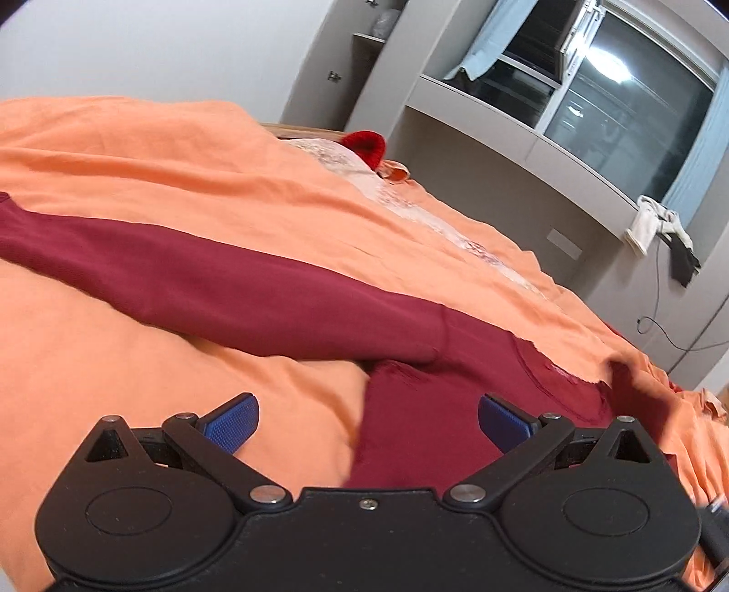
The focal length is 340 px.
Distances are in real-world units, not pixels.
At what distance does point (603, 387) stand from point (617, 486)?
44.5 centimetres

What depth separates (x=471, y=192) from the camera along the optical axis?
2.125 metres

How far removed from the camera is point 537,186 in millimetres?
1925

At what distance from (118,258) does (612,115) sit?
2.908 meters

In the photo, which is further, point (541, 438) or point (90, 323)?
point (90, 323)

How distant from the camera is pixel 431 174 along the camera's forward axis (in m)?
2.180

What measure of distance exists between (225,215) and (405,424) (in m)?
0.284

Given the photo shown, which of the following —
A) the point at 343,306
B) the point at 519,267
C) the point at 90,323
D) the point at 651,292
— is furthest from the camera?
the point at 651,292

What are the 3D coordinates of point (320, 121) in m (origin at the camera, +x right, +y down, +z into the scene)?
(-0.375, -1.292, 1.944)

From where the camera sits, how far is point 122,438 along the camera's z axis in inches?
2.83

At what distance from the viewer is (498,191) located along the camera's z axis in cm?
205.0

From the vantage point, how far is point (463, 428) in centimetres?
26.3

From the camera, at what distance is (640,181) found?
6.167ft

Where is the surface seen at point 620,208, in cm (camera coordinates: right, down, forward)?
(123.0, -56.7, 134.8)

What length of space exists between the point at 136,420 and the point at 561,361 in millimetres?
493

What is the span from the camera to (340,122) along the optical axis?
82.97 inches

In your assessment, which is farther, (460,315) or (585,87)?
(585,87)

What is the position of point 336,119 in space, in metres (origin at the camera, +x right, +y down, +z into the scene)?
(-0.280, -1.380, 2.058)

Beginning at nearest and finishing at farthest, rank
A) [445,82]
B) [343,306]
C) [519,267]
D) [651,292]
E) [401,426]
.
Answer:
[401,426], [343,306], [519,267], [651,292], [445,82]

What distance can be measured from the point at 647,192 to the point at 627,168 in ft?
0.816

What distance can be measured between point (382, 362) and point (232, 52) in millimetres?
1660

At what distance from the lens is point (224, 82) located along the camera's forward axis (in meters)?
1.214
